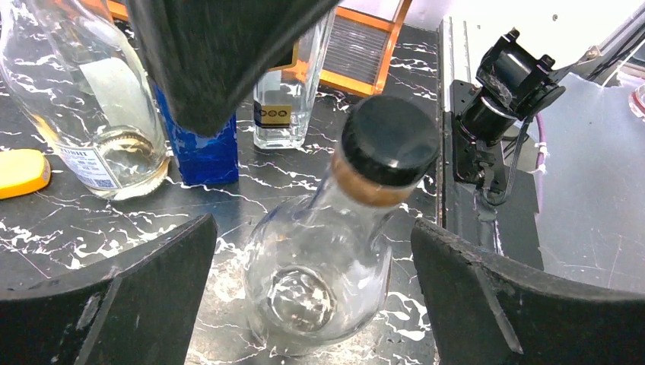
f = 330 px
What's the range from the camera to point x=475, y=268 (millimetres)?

91 mm

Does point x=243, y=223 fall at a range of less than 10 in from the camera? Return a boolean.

false

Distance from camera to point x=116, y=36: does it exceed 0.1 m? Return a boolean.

true

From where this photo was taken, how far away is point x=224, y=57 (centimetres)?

6.9 cm

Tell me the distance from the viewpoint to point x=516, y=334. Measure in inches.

2.9 in

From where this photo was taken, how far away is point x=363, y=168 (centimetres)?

9.4 cm

